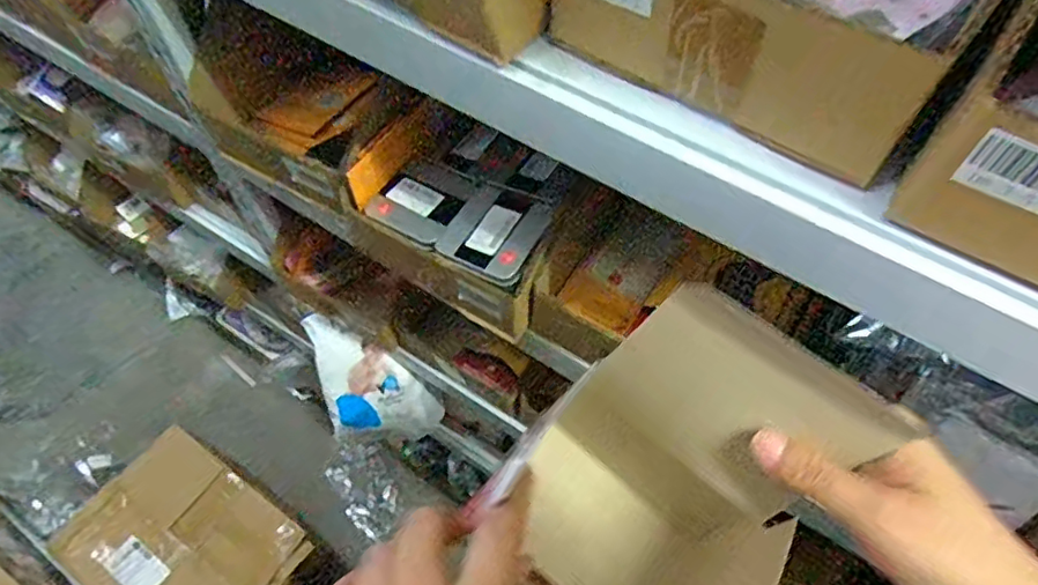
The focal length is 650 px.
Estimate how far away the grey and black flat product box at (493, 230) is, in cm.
58.7
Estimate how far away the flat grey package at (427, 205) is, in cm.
62.0
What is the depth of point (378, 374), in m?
0.994
